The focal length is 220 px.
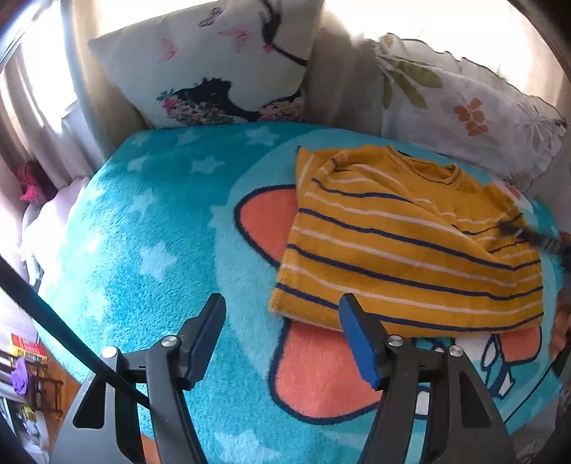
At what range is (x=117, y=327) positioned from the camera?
18.3cm

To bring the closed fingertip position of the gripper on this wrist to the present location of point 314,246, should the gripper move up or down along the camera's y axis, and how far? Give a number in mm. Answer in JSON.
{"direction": "up", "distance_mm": 28}

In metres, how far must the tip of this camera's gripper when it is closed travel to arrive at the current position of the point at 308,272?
0.056

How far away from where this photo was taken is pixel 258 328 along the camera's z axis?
188mm

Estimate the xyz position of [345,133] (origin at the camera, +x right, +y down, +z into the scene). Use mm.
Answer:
(108, -184, 341)

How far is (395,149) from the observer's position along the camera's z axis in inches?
11.71

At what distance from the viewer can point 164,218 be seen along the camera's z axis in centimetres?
25.8

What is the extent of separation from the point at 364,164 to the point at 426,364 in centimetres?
25.4

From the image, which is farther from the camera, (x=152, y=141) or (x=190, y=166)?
(x=152, y=141)

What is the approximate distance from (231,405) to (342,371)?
105 mm

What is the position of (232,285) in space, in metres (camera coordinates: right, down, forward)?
(-0.051, 0.046, 0.211)

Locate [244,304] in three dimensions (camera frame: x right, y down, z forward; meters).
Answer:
(-0.038, 0.063, 0.201)

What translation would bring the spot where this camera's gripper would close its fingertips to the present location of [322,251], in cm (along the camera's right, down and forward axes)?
(3.4, -2.4, 5.9)

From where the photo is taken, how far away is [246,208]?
0.261 meters

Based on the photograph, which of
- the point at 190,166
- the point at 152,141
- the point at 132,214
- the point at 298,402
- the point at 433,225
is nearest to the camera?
the point at 298,402

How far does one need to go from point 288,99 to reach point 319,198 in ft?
0.697

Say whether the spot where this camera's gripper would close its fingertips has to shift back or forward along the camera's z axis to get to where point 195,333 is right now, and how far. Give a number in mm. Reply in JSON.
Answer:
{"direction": "back", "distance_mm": 52}

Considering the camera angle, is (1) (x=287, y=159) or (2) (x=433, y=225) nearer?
(2) (x=433, y=225)

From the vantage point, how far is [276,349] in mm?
178

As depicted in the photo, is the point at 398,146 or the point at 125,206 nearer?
the point at 125,206

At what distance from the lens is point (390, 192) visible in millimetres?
206

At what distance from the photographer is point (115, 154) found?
0.354 meters

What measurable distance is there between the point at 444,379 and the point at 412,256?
14.6 cm

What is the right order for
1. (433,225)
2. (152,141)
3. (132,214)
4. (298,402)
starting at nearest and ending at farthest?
(298,402), (433,225), (132,214), (152,141)

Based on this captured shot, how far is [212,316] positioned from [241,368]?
0.109 metres

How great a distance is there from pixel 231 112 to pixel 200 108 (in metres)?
0.053

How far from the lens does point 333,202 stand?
8.39 inches
